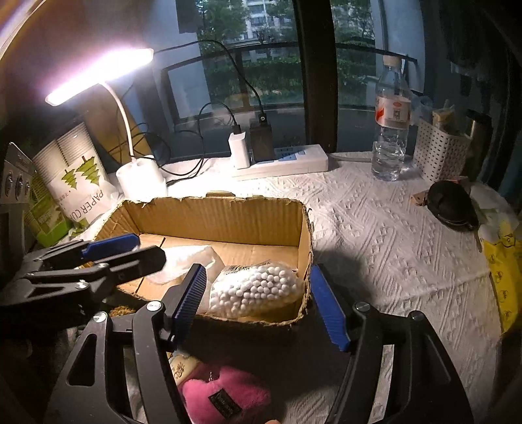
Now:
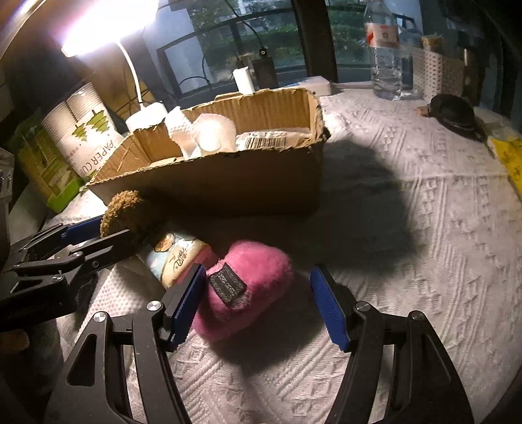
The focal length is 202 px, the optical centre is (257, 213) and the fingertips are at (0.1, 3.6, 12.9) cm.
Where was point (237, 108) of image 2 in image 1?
[228, 210]
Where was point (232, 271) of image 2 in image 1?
[229, 396]
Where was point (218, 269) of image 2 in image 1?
[215, 390]
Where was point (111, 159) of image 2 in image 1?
[101, 231]
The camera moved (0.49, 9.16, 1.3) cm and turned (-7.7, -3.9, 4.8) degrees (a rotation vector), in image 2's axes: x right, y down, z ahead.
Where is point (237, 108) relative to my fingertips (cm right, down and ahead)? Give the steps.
In image 1: (228, 210)
Lens distortion: too large to triangulate
Depth: about 21.5 cm
Right of the camera: about -2.5 cm
Down from the camera: about -12.4 cm
Offset = (right, down, depth) - fingertips = (-2.5, -12.4, 21.5) - (0.1, 3.6, 12.9) = (-2.6, -16.0, 8.6) cm
Would the fingertips close on that exact spot? no
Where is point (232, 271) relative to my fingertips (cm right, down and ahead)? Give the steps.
In image 1: (229, 396)
Lens distortion: too large to triangulate
Depth: about 10.5 cm
Right of the camera: about -1.4 cm
Down from the camera: about 3.2 cm
Offset = (right, down, depth) - fingertips = (-1.4, 3.2, 10.5) - (0.1, 3.6, 12.9) = (-1.5, -0.4, -2.4) cm
Would the fingertips close on that exact spot? maybe
